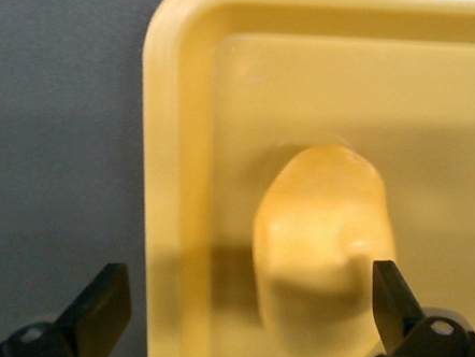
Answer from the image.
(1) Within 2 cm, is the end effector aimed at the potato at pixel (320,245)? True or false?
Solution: False.
